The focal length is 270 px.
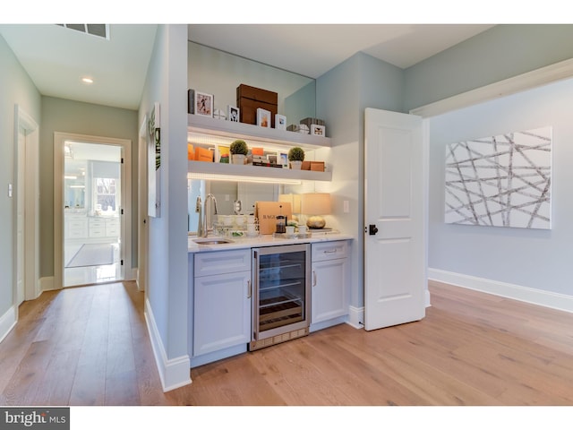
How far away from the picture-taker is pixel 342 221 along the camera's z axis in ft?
9.61

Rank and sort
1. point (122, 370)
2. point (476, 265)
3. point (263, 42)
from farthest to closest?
point (476, 265) → point (263, 42) → point (122, 370)

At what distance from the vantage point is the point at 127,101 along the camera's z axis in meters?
3.96

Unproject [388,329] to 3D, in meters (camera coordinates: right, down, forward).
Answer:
(1.00, 1.12, 2.70)

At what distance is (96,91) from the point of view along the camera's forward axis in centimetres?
363

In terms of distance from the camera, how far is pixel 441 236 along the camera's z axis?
432 cm

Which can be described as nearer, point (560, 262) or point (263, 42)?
point (263, 42)

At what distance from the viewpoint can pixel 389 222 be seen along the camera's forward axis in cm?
274

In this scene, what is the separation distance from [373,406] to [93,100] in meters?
4.88

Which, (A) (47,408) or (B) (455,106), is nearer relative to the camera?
(A) (47,408)

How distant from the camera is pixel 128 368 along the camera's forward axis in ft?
6.59

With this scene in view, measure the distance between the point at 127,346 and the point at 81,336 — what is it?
1.78 feet

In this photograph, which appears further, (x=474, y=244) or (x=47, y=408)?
(x=474, y=244)

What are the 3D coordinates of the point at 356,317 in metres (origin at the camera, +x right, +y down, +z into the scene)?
(0.70, 1.02, 2.72)

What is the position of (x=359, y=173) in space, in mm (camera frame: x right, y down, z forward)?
(723, -412, 2723)

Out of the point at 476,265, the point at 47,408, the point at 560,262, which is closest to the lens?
the point at 47,408

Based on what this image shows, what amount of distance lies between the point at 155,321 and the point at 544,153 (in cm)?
462

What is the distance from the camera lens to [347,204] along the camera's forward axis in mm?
2848

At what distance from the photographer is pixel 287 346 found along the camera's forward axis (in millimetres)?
2340

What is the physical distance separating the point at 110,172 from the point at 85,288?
5.92 metres

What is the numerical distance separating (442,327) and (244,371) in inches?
78.5

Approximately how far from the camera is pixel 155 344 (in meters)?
2.24

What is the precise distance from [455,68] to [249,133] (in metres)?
2.07
